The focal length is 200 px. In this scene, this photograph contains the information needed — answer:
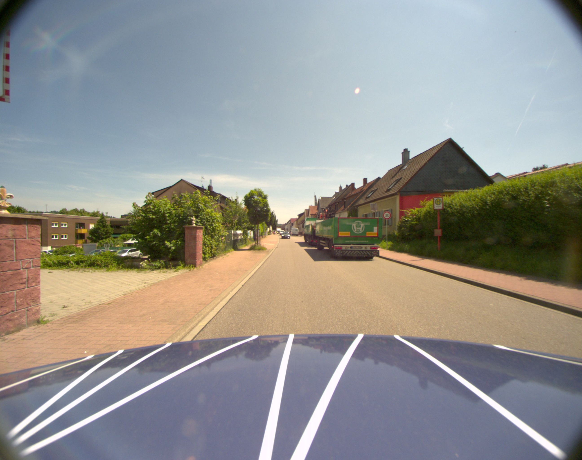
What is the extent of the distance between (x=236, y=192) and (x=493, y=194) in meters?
18.0

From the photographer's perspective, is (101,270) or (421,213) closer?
(101,270)

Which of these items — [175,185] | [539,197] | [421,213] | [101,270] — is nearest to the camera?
[539,197]

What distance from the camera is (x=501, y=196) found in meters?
7.93

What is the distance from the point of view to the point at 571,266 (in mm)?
5479

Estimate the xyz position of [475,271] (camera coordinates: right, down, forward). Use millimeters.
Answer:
(6703, 1435, 7495)

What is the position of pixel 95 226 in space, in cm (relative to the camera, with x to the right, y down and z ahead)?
(-5526, -166, 5731)

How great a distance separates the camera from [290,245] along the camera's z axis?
22.9 meters

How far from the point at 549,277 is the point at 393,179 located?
19253 millimetres

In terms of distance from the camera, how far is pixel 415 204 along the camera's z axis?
54.2 ft

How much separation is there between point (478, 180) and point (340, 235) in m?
17.4

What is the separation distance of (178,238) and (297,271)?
6.00 m

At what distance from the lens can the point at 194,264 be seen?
27.7 feet

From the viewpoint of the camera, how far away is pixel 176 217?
9588 millimetres

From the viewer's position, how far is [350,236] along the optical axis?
31.7 feet

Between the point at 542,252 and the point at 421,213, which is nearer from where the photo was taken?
the point at 542,252

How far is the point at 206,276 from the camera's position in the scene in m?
7.59

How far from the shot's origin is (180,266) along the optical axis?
9241 mm

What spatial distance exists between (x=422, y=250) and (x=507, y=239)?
3.86 m

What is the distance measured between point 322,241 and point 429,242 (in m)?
6.41

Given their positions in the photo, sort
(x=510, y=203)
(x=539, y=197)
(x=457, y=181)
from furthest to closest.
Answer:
(x=457, y=181) → (x=510, y=203) → (x=539, y=197)

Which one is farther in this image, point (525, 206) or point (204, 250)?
point (204, 250)

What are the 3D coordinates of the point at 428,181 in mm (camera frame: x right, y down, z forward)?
(12007, -4433, 18020)
